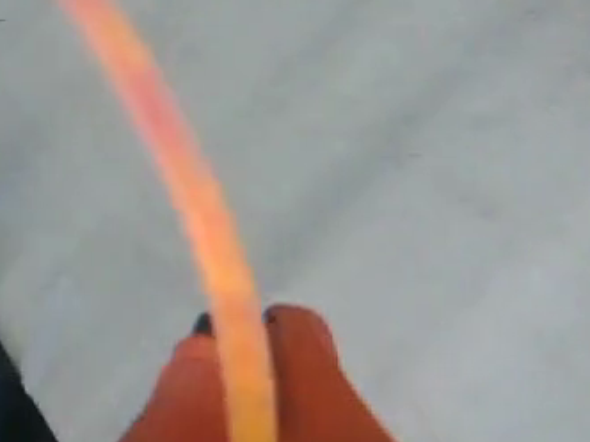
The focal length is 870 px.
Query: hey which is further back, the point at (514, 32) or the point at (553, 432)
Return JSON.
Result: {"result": "point at (514, 32)"}
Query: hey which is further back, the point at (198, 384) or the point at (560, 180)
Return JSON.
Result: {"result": "point at (560, 180)"}
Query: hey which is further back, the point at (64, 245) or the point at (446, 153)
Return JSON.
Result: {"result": "point at (64, 245)"}
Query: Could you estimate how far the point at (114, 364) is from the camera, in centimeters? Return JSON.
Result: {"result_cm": 45.8}
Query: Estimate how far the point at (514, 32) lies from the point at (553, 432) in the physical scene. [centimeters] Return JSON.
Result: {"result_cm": 20.8}
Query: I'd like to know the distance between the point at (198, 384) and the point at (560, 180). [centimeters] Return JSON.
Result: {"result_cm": 34.1}
